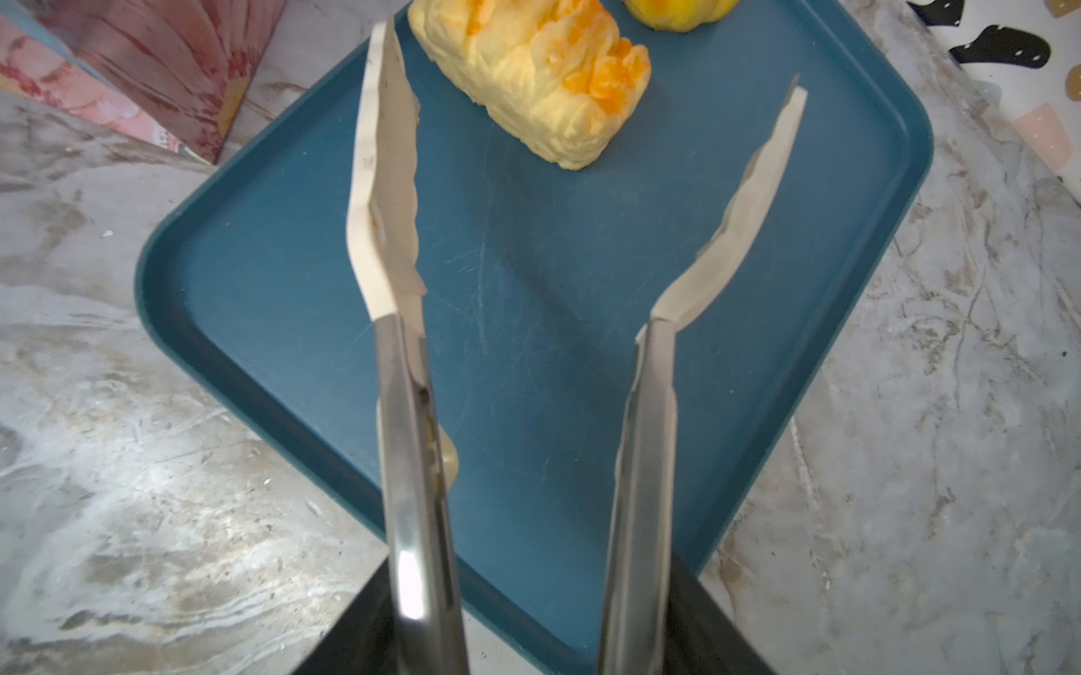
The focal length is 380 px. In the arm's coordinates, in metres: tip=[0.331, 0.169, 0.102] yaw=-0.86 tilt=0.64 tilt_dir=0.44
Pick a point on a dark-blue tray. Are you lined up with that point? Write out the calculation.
Dark-blue tray: pixel (553, 251)
Spot straight below the gripper: (492, 479)
Offset right in the picture ≈ 0.028 m
Offset up in the picture ≈ 0.101 m
Picture right, in the arm's axes = (cos(yaw), sin(yaw)) = (cos(-0.86), sin(-0.86)) = (0.652, -0.758)
Picture up, in the arm's axes = (-sin(yaw), cos(yaw)) = (0.758, 0.652)
Move = offset right × picture right + offset up × picture up = 0.028 × (0.652, -0.758) + 0.101 × (0.758, 0.652) = (0.095, 0.045) m
Target = tip + move = (0.331, 0.169) + (0.095, 0.045) = (0.426, 0.214) m
Length of the move = √(0.095² + 0.045²) = 0.105 m
Lined up (within 0.02 m)? 0.105 ≥ 0.02, so no
